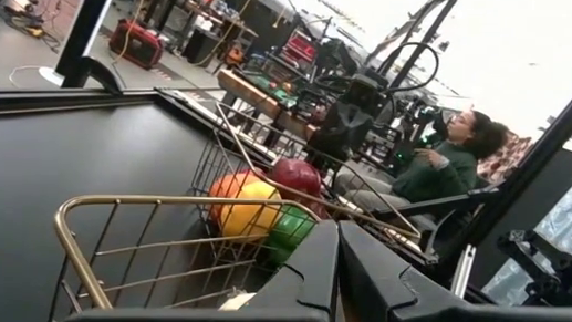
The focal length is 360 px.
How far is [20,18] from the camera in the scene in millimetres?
3467

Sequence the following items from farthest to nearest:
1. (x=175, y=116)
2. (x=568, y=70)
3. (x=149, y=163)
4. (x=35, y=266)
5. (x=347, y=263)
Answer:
(x=568, y=70), (x=175, y=116), (x=149, y=163), (x=35, y=266), (x=347, y=263)

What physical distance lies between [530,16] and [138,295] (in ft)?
15.64

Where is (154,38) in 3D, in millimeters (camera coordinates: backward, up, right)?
(-4387, 1446, -1549)

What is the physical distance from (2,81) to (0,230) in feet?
8.73

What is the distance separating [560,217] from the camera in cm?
270.7

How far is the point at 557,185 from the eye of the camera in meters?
2.98

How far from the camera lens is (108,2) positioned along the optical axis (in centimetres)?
270.8

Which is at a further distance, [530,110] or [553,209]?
[530,110]

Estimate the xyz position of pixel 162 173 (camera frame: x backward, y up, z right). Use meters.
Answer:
(-0.520, -0.018, -0.175)

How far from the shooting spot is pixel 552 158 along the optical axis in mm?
681

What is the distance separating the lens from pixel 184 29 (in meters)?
4.95

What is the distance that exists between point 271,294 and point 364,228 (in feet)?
2.44

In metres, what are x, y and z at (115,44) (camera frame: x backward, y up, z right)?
(-4.341, 1.348, -1.978)

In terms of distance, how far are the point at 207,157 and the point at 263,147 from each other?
24.9 centimetres

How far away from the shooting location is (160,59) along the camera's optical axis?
491.0 cm

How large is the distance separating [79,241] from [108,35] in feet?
15.62

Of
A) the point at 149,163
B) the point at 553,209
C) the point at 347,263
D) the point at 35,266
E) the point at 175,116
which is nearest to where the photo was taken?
the point at 347,263

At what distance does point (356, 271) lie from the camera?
7.8 cm

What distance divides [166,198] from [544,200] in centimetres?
364.6

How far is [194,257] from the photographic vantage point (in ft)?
1.27

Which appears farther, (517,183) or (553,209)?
(553,209)
